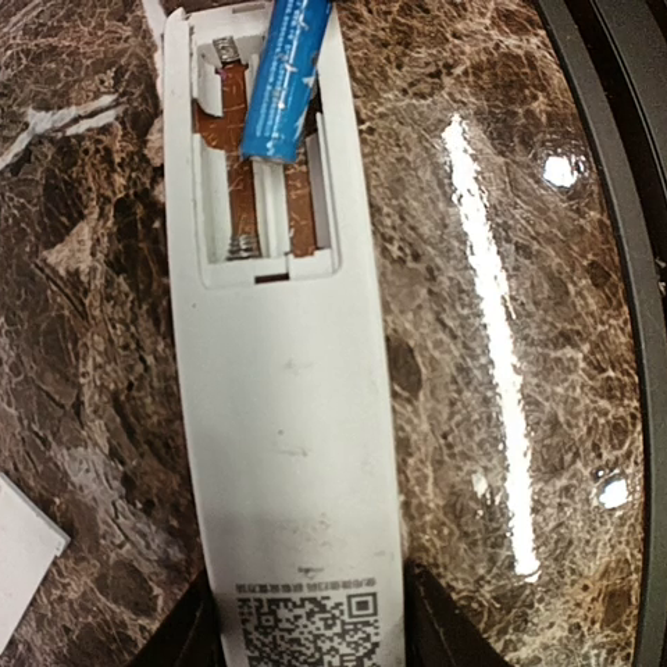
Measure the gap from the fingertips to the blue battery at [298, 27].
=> About 11.1 cm.
